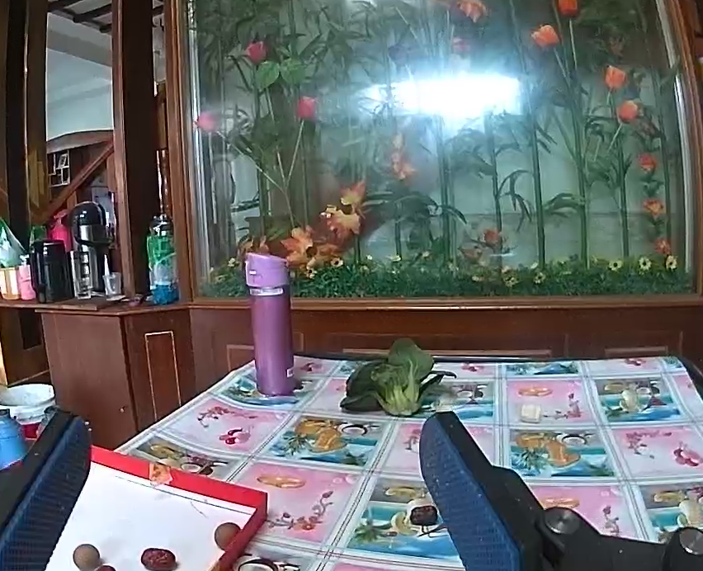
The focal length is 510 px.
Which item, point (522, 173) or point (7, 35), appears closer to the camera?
point (522, 173)

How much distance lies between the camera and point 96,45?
4135mm

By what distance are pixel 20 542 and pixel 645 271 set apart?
175.0 cm

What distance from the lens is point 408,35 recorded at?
1539 mm

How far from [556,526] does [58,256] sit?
2035 mm

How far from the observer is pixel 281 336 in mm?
789

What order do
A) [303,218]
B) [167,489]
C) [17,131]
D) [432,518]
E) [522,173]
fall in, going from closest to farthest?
[432,518] < [167,489] < [522,173] < [303,218] < [17,131]

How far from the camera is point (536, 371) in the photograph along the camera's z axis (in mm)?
791

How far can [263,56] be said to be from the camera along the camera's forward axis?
1.624 m

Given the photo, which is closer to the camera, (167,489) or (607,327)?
(167,489)

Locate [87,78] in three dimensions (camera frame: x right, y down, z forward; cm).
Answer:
(-286.0, -234.9, 479.3)

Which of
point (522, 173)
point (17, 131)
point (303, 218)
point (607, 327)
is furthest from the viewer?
point (17, 131)

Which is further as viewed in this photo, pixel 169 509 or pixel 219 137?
pixel 219 137

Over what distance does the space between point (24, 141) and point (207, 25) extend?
44.68 inches

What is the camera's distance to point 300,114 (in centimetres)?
163.8

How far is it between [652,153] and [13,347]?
2710 mm

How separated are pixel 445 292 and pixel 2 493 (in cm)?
159.6

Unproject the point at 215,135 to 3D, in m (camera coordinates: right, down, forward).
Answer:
(-0.471, -0.536, 1.710)

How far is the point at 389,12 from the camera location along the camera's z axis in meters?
1.532

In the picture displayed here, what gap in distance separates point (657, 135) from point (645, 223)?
29.5 cm

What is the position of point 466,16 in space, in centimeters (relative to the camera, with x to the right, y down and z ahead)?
(41.6, -87.3, 149.2)

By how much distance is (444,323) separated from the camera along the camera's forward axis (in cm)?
154.4

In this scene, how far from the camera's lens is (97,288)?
1882mm
